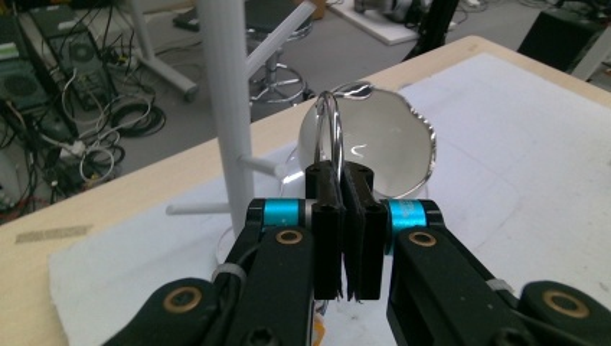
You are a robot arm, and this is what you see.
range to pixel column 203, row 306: 2 in
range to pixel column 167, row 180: 15 in
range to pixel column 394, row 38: 84 in
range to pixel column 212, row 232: 12 in
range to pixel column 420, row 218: 3 in
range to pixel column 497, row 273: 12 in
